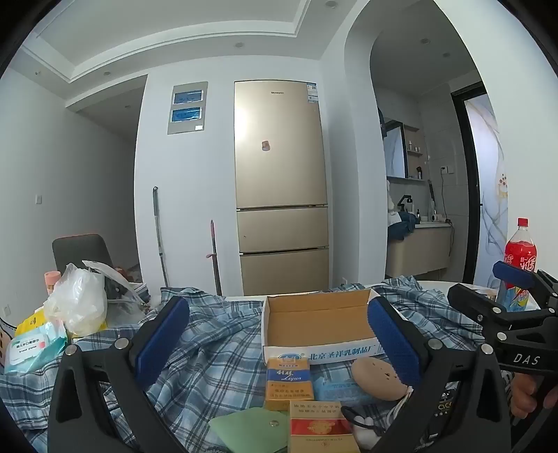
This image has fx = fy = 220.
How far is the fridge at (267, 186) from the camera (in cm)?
127.1
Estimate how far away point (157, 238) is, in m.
1.58
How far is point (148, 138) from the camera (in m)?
1.47
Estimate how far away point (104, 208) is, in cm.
240.1
